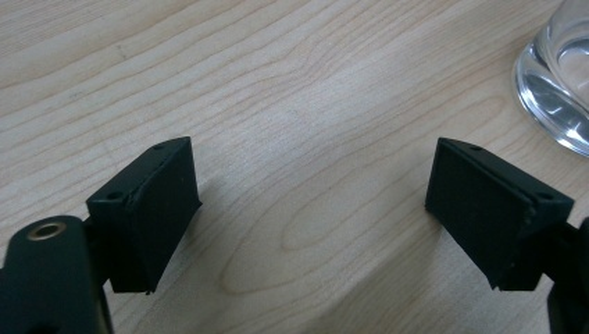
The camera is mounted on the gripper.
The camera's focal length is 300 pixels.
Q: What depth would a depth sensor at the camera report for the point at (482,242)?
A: approx. 7.5 cm
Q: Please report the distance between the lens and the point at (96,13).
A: approx. 13.8 cm
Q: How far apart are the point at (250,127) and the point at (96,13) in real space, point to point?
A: approx. 9.6 cm
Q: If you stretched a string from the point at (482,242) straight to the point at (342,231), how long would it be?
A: approx. 4.0 cm
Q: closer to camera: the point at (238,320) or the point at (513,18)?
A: the point at (238,320)
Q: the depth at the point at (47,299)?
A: approx. 4.8 cm
